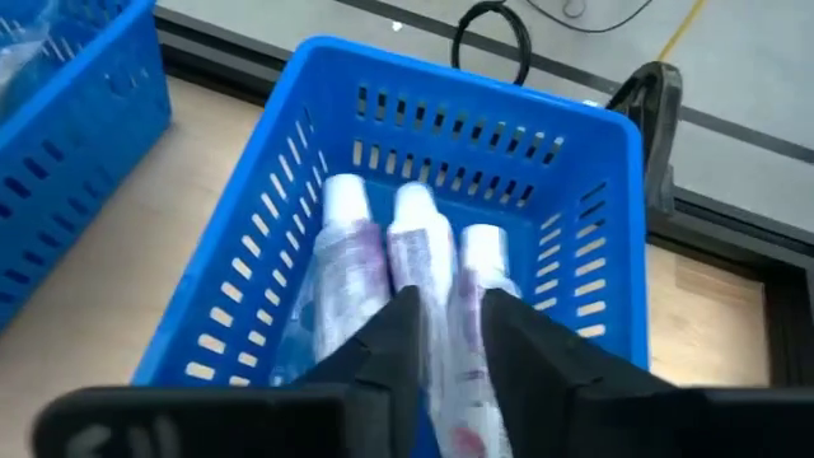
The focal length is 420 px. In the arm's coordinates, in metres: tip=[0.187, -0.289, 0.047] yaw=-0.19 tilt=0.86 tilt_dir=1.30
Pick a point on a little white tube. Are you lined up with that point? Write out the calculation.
Little white tube: at (438, 275)
Going straight down, the gripper lands at: (435, 320)
Error right in the picture ≈ 0.001 m
Error up in the picture ≈ 0.015 m
Picture right, in the arm's axes = (cos(yaw), sin(yaw)) = (cos(-0.19), sin(-0.19)) = (0.982, -0.189)
Picture up, in the arm's axes = (-sin(yaw), cos(yaw)) = (0.189, 0.982)
Move = error right × picture right + error up × picture up = 0.001 × (0.982, -0.189) + 0.015 × (0.189, 0.982) = (0.004, 0.015) m
New position = tip + move = (0.187, -0.289) + (0.004, 0.015) = (0.191, -0.274) m
Length of the move = √(0.004² + 0.015²) = 0.016 m
Lined up (within 0.02 m)? 0.016 < 0.02, so yes
